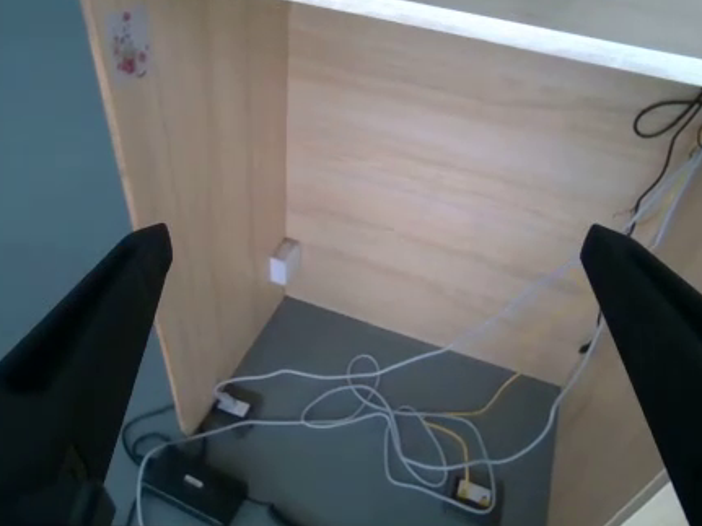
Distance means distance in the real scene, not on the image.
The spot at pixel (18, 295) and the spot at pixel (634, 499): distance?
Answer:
59.0 in
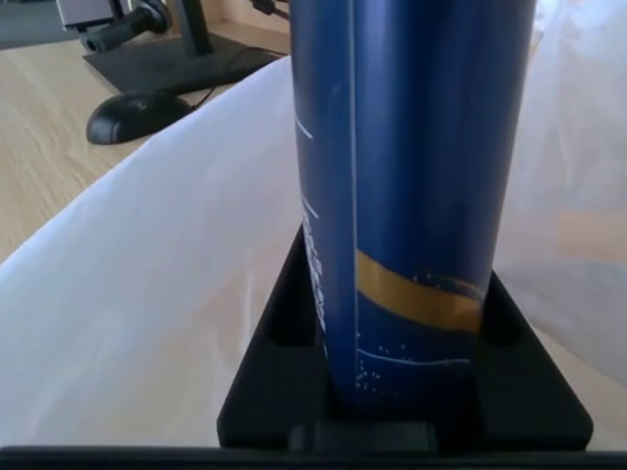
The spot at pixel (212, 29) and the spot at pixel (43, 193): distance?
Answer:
18.1 in
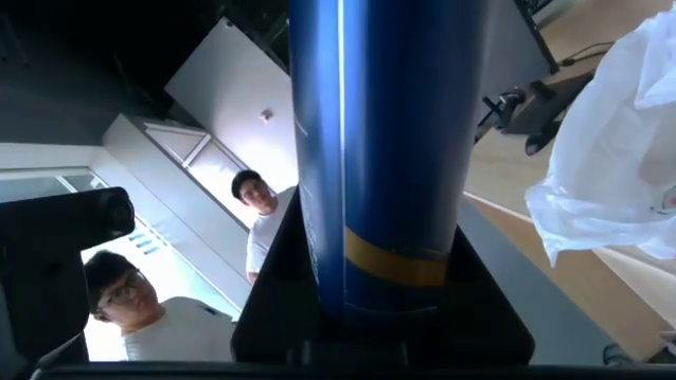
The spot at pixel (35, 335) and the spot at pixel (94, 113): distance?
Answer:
134.8 in
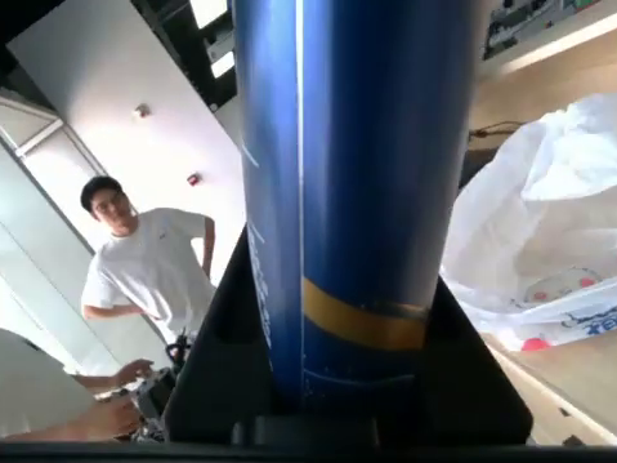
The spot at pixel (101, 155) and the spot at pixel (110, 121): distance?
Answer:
11.6 in
